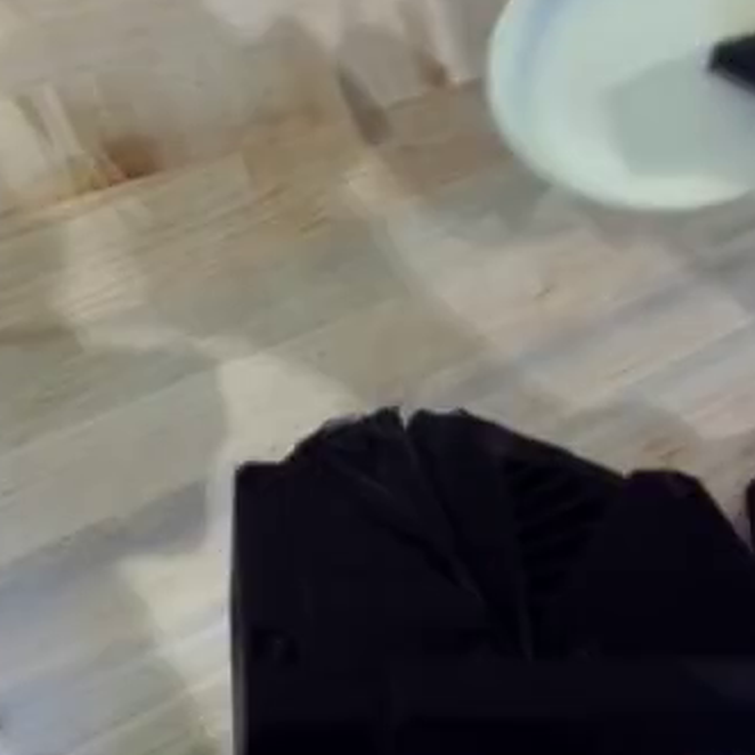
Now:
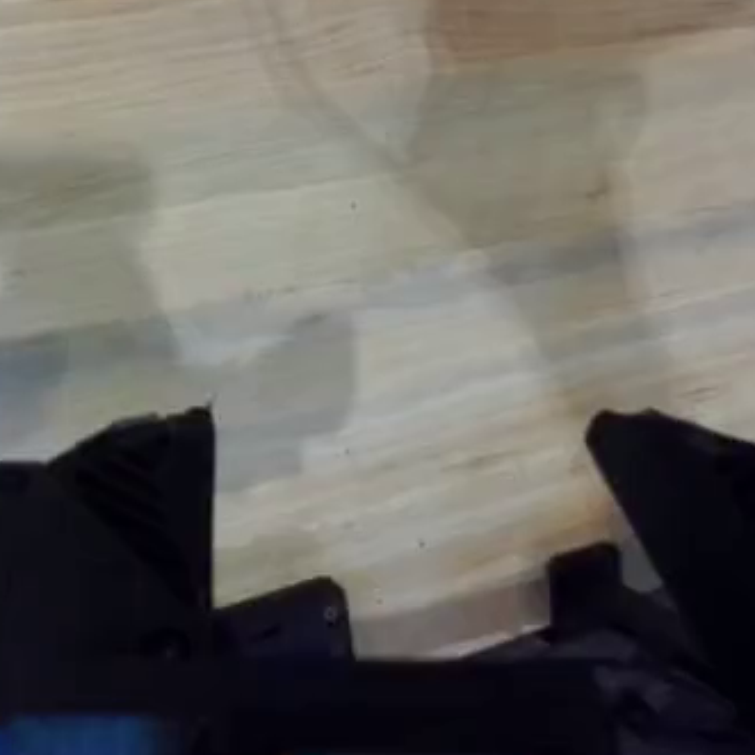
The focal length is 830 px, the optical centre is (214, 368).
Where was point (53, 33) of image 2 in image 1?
[7, 252]
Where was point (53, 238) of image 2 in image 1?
[37, 451]
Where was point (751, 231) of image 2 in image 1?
[687, 296]
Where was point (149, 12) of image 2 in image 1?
[98, 213]
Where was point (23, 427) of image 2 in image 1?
[36, 645]
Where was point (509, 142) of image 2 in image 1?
[456, 263]
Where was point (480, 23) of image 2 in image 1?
[411, 159]
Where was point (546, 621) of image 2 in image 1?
hidden
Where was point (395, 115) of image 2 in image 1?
[347, 260]
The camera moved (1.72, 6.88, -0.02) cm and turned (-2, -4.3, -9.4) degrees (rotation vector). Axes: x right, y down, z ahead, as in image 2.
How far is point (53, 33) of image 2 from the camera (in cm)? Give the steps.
In image 1: (7, 252)
Lens distortion: small
Without the rotation = (7, 252) rotated by (2, 4.3, 9.4) degrees = (94, 197)
Parallax in y = 197 - 33 = 164 px
Pixels from centre = 197 - 368 = -171 px
Depth = (focal length × move down - pixels from centre × move ahead) / parallax = (830 × 6.88 - (-171) × (-0.02)) / 164 = (5710.4 - 3.42) / 164 = 5706.98 / 164 = 34.8 cm
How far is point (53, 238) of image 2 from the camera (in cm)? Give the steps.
In image 1: (37, 451)
Lens distortion: small
Without the rotation = (37, 451) rotated by (2, 4.3, 9.4) degrees = (93, 397)
Parallax in y = 397 - 238 = 159 px
Pixels from centre = 397 - 368 = 29 px
Depth = (focal length × move down - pixels from centre × move ahead) / parallax = (830 × 6.88 - 29 × (-0.02)) / 159 = (5710.4 - (-0.58)) / 159 = 5710.98 / 159 = 35.9 cm
